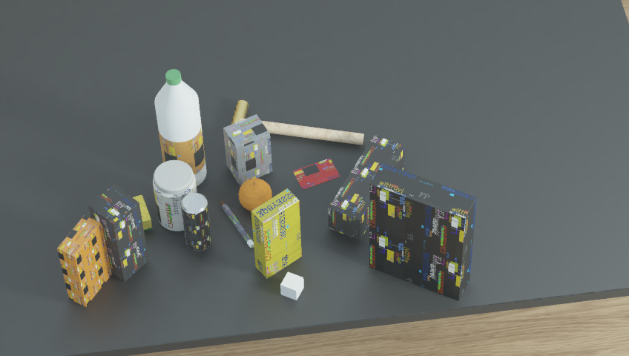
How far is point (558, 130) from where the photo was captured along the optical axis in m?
3.703

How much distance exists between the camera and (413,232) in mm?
3331

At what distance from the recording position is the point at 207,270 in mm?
3498

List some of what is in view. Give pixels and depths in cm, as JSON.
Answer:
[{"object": "box", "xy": [357, 187], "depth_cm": 353.3}, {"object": "can", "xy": [196, 221], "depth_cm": 344.4}]

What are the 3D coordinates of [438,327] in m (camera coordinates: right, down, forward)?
(0.316, 0.382, 4.430)

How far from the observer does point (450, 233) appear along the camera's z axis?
3.278 m

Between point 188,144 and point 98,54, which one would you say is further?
point 98,54

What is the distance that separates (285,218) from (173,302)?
0.951ft

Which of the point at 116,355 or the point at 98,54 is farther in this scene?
the point at 98,54

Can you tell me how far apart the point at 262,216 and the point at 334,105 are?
49.9cm

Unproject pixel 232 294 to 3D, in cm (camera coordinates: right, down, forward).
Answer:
(-16.4, 23.3, 346.0)

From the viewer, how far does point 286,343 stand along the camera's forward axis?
440.9 centimetres

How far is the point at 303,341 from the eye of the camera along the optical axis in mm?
4412

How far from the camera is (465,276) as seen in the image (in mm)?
3413

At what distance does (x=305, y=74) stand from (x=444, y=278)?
658 mm

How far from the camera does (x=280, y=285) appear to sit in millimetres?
3430

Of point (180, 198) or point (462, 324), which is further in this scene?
point (462, 324)

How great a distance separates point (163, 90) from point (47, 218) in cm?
39.2
